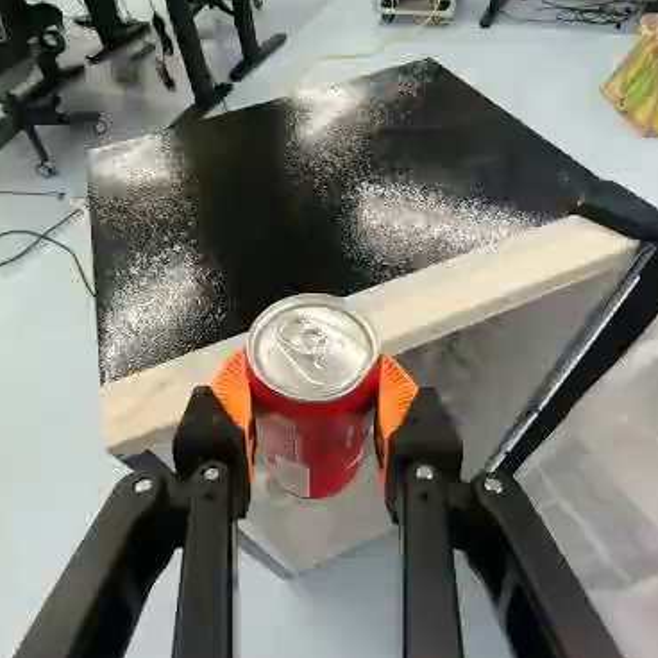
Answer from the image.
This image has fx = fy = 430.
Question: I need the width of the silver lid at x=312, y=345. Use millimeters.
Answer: 52

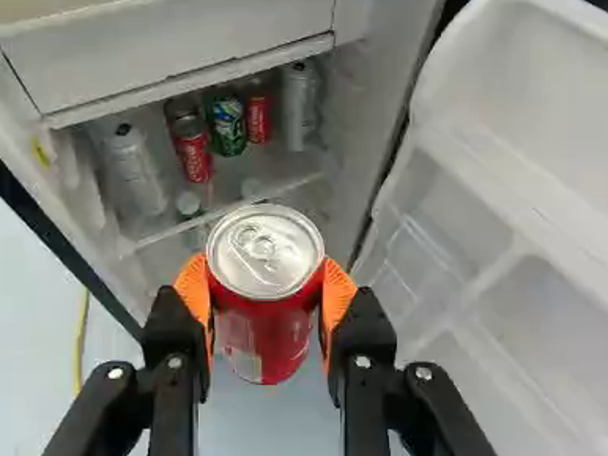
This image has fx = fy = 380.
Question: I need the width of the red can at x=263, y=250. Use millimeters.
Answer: 47

